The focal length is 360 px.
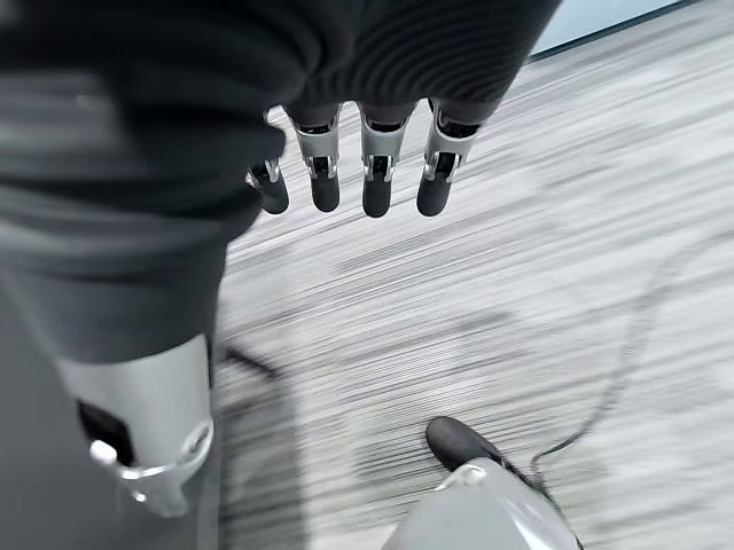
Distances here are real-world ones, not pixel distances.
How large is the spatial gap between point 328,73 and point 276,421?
2.380 ft

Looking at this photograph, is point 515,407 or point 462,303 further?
point 462,303

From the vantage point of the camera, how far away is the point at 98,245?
5.7 centimetres

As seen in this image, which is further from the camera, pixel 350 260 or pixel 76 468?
pixel 350 260

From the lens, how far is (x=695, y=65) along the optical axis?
769 millimetres

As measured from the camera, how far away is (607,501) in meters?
0.507

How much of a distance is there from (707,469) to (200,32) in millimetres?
728

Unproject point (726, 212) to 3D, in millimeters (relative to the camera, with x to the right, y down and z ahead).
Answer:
(654, -137, 622)

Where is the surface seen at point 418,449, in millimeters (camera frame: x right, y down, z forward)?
(117, 267, 614)

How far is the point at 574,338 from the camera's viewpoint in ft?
2.007

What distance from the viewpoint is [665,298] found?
594 millimetres

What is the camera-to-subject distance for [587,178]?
2.406 ft

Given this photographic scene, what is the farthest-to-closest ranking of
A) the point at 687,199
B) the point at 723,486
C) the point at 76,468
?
1. the point at 687,199
2. the point at 723,486
3. the point at 76,468

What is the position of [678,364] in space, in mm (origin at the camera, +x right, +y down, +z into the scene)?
(498, 111, 548)

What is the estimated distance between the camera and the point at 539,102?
0.854 meters

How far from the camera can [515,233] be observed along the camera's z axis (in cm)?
73.0

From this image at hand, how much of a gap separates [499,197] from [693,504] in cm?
58.9

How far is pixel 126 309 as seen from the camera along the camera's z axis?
0.211 feet

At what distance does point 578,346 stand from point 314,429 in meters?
0.484

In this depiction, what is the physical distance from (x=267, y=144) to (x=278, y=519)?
0.717 m

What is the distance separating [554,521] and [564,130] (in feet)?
2.579

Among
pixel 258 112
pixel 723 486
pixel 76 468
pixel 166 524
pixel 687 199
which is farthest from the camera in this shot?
pixel 687 199

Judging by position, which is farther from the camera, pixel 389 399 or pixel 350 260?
pixel 350 260
